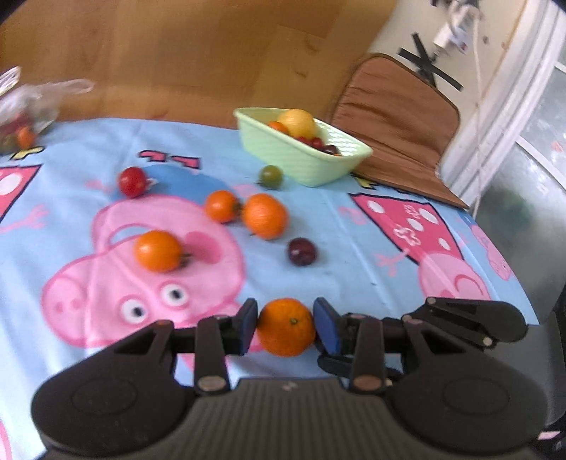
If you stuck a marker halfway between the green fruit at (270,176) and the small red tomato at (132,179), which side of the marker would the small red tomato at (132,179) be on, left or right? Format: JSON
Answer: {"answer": "left"}
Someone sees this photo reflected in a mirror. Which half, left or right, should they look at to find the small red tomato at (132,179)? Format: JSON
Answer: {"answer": "right"}
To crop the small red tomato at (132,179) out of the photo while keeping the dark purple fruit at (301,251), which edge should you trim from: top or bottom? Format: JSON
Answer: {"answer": "top"}
